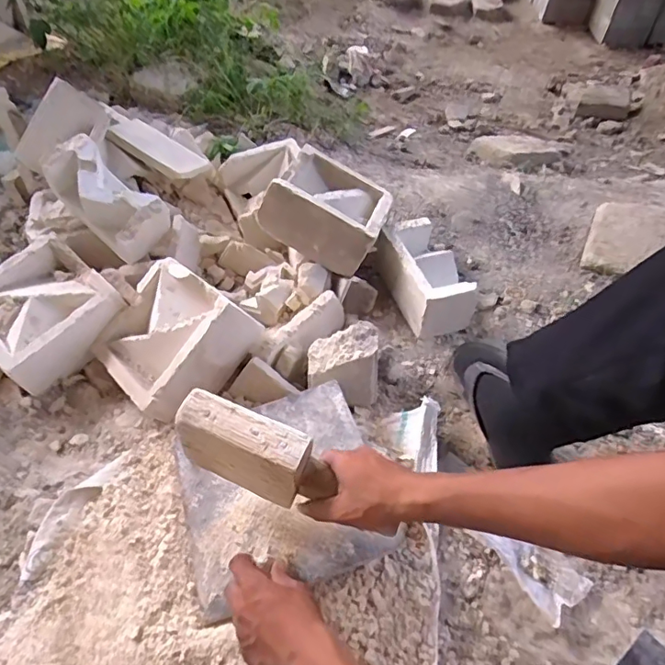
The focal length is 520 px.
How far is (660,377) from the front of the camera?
0.45 metres

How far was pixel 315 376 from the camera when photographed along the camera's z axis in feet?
2.55

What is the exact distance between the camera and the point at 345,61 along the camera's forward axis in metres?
2.04

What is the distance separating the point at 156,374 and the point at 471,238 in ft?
2.18

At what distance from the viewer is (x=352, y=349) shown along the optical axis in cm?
78.7

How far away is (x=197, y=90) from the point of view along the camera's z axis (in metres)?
1.39

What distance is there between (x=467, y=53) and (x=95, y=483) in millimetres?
2222

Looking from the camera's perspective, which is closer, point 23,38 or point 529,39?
point 23,38

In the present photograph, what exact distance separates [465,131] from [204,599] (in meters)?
1.66

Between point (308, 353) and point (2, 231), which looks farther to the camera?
point (2, 231)

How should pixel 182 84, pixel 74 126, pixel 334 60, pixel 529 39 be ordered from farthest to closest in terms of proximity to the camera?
pixel 529 39
pixel 334 60
pixel 182 84
pixel 74 126

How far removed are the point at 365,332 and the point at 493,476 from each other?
380 mm

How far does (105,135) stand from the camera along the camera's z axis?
1075 mm

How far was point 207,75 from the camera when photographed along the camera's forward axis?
1.44 m

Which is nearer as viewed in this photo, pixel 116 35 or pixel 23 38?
pixel 116 35

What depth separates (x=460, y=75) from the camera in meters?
2.07

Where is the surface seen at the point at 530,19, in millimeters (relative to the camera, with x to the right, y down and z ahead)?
(885, -1398, 2336)

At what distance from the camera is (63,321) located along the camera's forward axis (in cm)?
81.1

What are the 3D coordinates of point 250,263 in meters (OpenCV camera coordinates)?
(-0.159, -0.135, 1.013)

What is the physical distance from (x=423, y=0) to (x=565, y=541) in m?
2.70

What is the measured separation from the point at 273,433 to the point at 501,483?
0.23 m

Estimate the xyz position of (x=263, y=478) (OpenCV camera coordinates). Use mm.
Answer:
(-75, 157, 563)

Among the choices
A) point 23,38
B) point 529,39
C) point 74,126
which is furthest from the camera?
point 529,39
